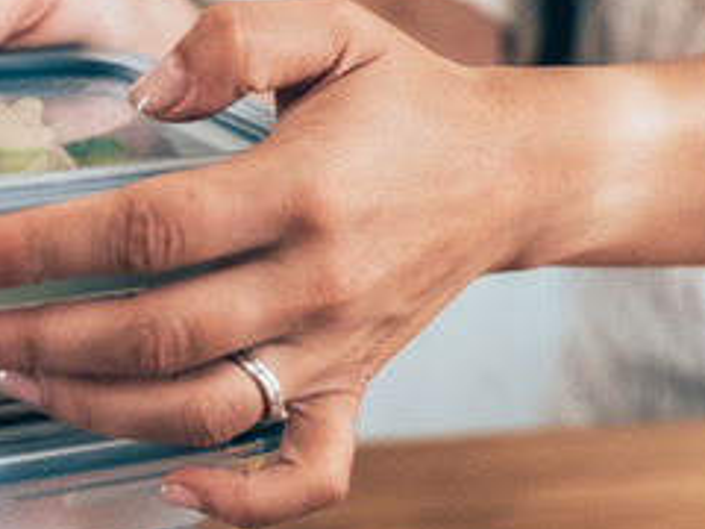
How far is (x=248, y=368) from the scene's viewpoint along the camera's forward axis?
24.3 inches

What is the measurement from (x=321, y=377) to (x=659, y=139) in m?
0.21

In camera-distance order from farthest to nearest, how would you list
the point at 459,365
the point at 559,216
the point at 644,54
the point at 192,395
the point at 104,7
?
the point at 459,365, the point at 644,54, the point at 104,7, the point at 559,216, the point at 192,395

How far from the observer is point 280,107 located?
0.67 metres

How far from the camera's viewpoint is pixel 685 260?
85 cm

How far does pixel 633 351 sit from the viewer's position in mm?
1369

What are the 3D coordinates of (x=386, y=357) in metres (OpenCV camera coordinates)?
(0.01, 0.04, 0.68)

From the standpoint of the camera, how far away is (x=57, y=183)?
1.95 feet

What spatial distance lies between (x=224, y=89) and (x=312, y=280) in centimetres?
7

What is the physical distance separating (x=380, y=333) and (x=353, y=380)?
0.8 inches

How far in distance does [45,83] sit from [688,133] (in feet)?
0.91

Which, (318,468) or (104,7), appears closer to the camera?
(318,468)

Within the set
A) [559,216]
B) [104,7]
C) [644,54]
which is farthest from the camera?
[644,54]

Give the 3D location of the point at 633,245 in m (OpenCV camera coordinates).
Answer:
(0.12, -0.01, 0.81)

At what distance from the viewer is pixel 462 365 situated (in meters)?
2.28

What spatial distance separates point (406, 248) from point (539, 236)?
10 cm

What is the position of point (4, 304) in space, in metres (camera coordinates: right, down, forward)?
(-0.11, 0.01, 0.58)

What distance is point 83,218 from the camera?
1.85ft

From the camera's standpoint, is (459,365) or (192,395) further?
(459,365)

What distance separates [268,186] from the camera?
0.59m

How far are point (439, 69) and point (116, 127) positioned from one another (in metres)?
0.13

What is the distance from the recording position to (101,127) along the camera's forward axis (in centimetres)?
69

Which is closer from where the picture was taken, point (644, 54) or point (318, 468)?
point (318, 468)
